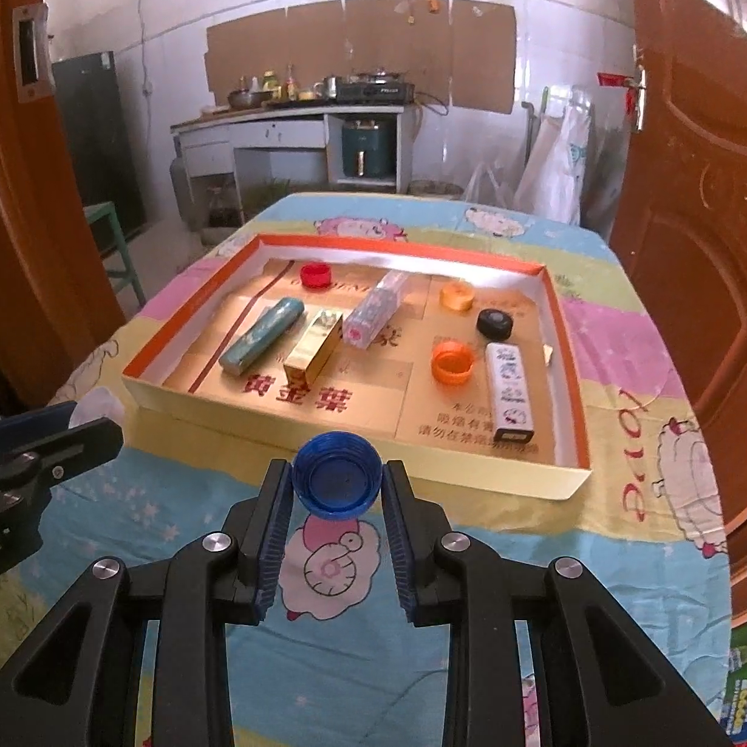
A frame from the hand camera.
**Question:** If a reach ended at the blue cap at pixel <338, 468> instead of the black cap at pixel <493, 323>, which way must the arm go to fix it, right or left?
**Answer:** Right.

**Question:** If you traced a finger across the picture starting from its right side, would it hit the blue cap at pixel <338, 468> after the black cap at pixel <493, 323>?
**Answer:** Yes.

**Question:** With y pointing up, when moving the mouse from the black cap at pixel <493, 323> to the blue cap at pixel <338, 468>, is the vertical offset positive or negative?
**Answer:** Negative.

